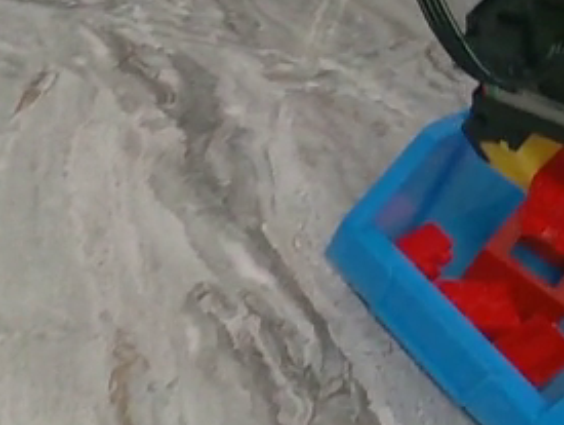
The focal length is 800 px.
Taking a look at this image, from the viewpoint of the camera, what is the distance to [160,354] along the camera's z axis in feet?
1.374

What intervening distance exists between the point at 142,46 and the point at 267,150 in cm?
12.8

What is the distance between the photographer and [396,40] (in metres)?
0.686

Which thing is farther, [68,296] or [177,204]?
[177,204]

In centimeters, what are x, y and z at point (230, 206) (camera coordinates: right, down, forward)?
(-3.3, -0.4, 50.4)

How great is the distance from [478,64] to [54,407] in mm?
248

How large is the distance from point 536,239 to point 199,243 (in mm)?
214

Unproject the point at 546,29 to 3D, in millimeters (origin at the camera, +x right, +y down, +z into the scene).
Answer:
(87, -61, 276)

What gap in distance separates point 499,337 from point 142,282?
204 millimetres

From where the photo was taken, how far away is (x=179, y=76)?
574 millimetres

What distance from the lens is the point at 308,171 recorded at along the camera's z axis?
54.5 cm

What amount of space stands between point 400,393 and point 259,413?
0.277ft

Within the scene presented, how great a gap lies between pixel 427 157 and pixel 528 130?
4.79 inches

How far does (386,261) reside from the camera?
1.424ft

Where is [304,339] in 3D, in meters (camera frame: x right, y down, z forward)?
(0.012, 0.071, 0.453)

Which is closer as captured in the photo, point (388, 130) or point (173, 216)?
point (173, 216)

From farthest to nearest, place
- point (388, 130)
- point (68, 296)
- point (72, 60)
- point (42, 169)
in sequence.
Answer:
point (388, 130) > point (72, 60) > point (42, 169) > point (68, 296)

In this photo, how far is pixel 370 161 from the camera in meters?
0.572

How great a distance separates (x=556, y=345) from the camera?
1.520 feet

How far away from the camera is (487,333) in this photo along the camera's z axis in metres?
0.467

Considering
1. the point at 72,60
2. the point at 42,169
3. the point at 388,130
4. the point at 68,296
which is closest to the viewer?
the point at 68,296

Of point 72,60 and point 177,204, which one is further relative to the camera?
point 72,60

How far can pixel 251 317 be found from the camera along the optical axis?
0.452 metres
